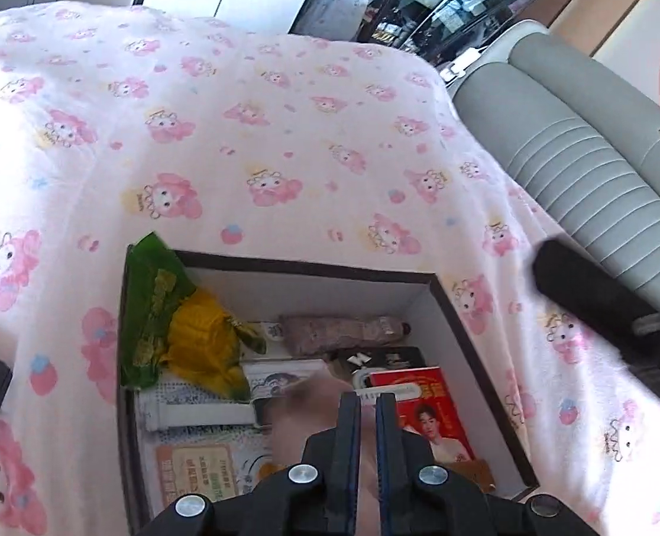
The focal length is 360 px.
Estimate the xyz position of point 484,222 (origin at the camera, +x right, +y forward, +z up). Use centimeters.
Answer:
(26.9, 59.3, 8.6)

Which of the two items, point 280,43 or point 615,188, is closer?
point 615,188

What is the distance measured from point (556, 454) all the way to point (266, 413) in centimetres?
35.7

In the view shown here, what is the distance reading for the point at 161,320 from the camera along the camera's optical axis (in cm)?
24.9

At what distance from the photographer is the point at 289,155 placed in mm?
567

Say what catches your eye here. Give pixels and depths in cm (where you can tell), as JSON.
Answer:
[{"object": "grey padded headboard", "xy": [603, 191], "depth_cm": 69.4}, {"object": "beige cloth", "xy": [307, 404]}, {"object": "black box", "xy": [443, 303], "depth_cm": 35.4}, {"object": "red booklet", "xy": [429, 416], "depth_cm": 29.9}]

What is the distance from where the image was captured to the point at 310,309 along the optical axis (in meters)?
0.344

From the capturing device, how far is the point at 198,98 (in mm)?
566

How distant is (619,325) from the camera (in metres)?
0.070

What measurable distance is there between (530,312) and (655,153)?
677 millimetres

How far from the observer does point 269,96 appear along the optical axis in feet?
2.252

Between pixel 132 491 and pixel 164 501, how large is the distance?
2.3 cm

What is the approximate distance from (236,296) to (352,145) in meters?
0.460

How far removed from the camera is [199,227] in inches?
15.68

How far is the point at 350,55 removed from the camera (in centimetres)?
94.2

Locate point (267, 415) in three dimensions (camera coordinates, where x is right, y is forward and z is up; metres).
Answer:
(-0.050, 0.257, -0.110)

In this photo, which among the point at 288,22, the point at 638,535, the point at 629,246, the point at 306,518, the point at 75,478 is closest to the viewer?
the point at 306,518

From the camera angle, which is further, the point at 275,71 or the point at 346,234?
the point at 275,71
